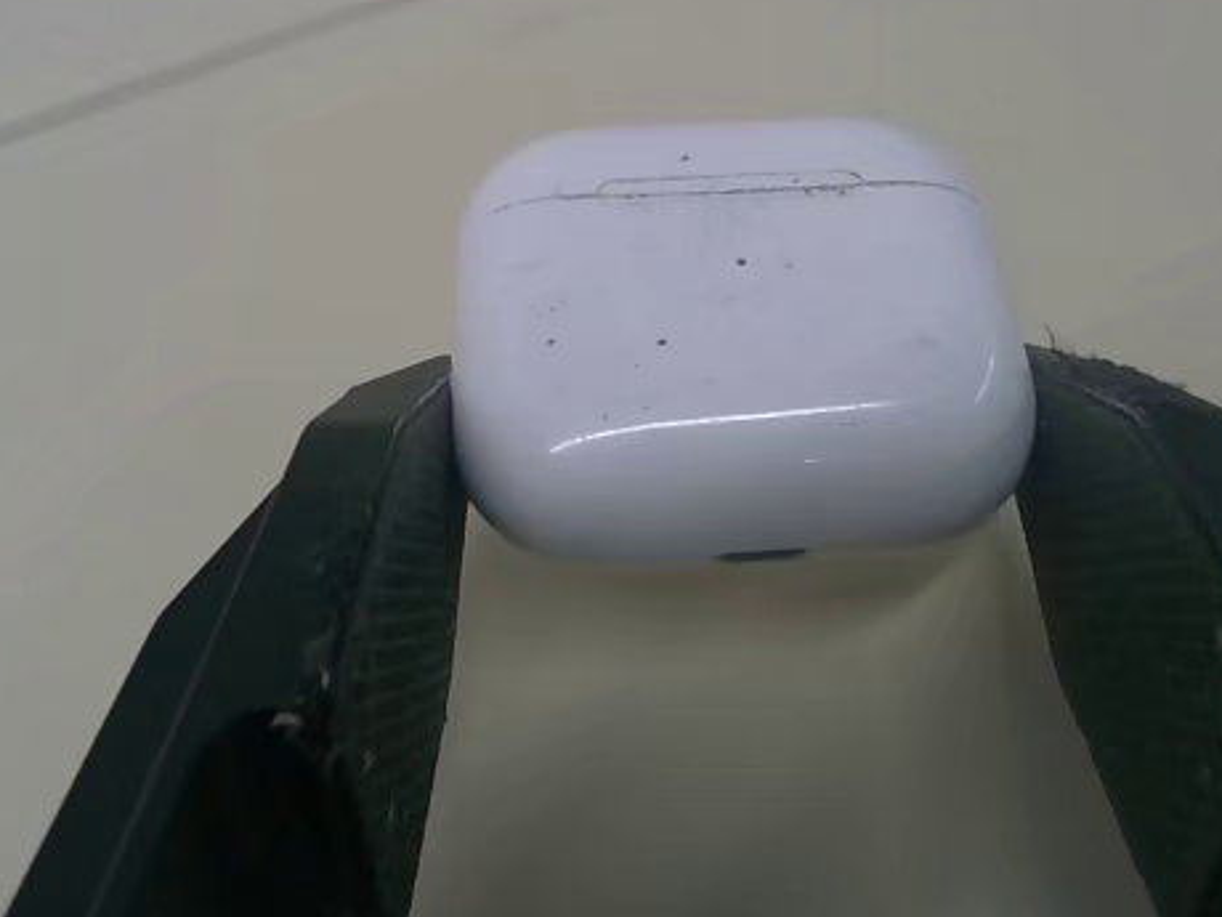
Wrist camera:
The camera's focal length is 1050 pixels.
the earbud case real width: 0.05 m.
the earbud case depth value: 0.08 m.
